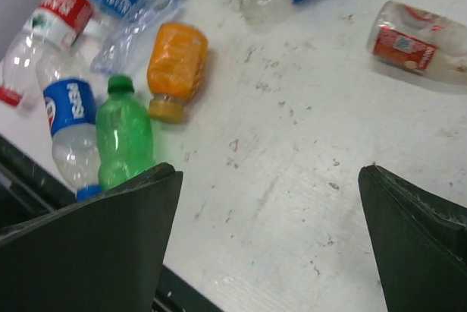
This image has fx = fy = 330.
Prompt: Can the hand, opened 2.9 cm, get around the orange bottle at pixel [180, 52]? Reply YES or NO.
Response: NO

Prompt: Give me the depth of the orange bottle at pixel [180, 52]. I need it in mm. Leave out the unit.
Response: 385

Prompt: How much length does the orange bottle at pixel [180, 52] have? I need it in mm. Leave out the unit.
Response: 119

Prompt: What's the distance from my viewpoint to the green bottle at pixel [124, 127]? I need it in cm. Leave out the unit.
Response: 36.7

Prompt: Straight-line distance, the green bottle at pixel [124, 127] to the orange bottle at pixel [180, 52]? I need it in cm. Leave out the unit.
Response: 10.7

